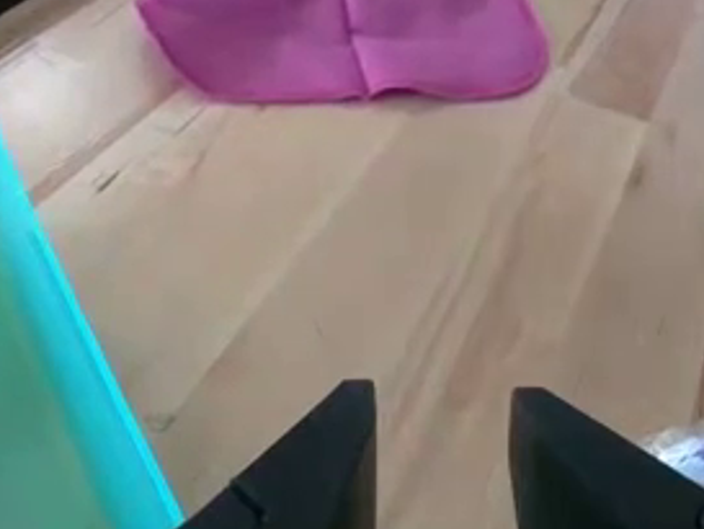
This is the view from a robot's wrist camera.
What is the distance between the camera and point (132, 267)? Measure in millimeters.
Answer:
273 mm
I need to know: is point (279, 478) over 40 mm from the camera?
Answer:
yep
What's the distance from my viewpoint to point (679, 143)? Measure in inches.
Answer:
13.9 in
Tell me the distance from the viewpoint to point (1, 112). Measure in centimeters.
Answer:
32.4 cm
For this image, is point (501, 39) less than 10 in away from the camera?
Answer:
nope
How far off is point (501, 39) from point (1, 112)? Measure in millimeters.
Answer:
223 mm
